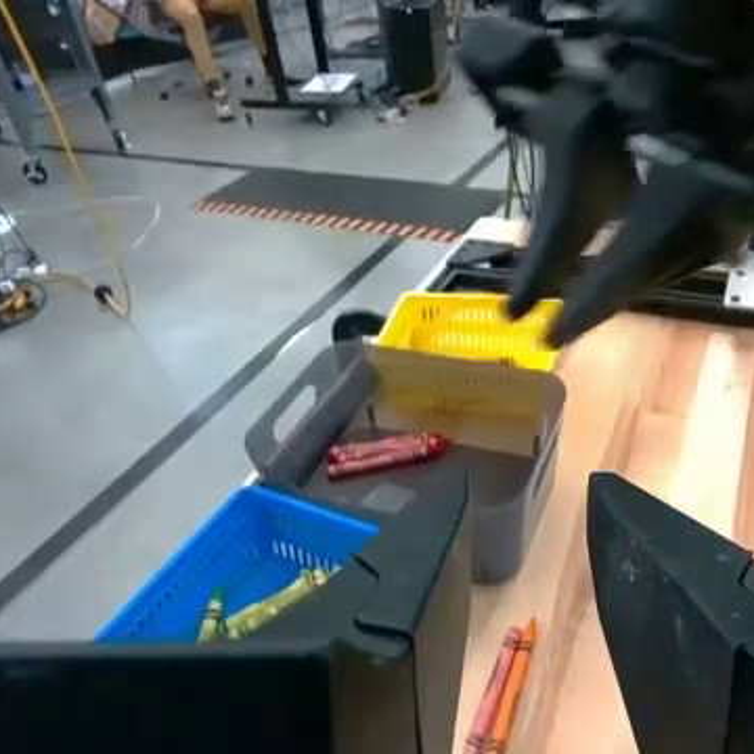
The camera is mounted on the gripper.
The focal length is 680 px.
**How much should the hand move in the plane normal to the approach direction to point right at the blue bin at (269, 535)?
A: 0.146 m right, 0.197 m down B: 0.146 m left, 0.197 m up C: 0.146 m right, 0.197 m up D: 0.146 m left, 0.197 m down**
D: 0.146 m left, 0.197 m down

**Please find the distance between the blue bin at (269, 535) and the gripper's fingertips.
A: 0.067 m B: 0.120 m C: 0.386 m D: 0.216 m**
C: 0.386 m

